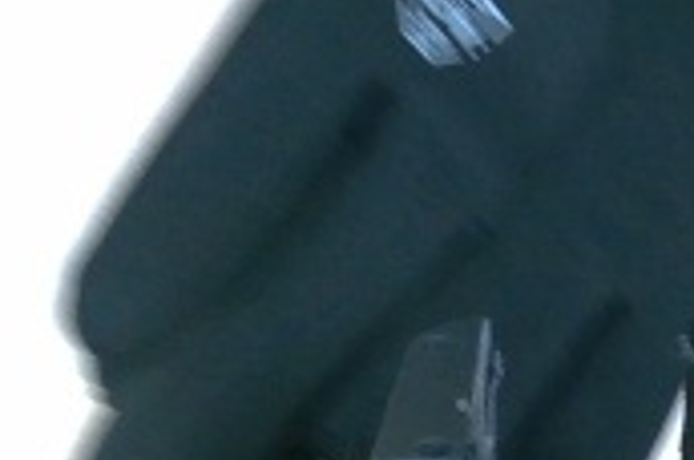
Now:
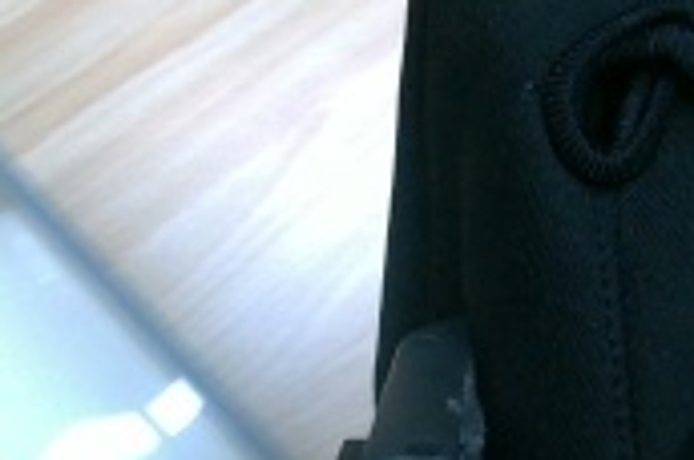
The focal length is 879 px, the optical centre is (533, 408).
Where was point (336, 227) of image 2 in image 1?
out of view
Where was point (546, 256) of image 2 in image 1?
moved
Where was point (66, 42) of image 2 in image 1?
out of view
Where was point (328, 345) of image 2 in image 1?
out of view
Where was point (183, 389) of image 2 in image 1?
out of view
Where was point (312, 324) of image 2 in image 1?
out of view
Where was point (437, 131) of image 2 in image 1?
moved
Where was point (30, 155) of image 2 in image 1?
out of view
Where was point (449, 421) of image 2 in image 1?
on the gripper
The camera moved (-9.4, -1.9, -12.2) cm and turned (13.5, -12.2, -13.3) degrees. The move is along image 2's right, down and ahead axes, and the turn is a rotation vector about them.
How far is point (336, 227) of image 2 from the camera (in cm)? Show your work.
Match in image 1: out of view, so can't triangulate
Estimated depth ≈ 30.5 cm
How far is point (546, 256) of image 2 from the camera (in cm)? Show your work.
Match in image 1: it moved, so can't triangulate
Estimated depth ≈ 9.0 cm
